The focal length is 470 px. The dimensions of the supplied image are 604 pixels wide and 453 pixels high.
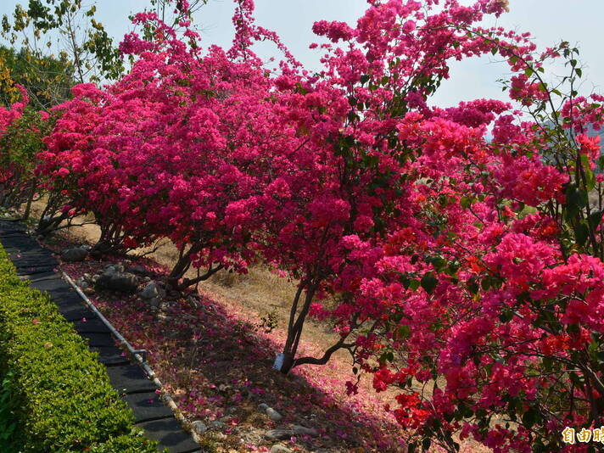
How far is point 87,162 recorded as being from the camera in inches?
358

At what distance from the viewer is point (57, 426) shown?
3.54m

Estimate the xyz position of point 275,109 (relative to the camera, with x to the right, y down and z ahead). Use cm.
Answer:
(-37, -162, 650)

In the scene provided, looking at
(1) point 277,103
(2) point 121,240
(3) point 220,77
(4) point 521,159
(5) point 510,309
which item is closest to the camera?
(5) point 510,309

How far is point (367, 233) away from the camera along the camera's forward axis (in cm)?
581

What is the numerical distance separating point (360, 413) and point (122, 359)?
335 cm

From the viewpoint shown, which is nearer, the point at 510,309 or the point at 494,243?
the point at 510,309

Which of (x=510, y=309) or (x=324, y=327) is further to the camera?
(x=324, y=327)

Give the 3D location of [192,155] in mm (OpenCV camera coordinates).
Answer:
(-1666, -1074, 7093)

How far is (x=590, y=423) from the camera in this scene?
323 cm

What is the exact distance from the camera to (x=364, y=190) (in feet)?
18.8

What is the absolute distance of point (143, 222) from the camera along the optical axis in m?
9.19

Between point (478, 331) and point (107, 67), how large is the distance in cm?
1879

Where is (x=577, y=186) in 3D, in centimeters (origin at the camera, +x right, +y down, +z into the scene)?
(173, -25, 295)

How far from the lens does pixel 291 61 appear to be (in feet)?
28.8

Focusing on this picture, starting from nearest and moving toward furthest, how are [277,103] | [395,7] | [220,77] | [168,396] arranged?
[168,396] < [395,7] < [277,103] < [220,77]

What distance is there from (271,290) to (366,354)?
7.40 m

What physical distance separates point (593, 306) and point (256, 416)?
3699 mm

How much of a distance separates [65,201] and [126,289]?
606 cm

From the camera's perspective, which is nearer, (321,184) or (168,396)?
(168,396)

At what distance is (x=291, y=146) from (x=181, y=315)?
347 centimetres

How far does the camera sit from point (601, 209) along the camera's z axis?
3185 mm

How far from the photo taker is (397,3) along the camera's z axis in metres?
6.08
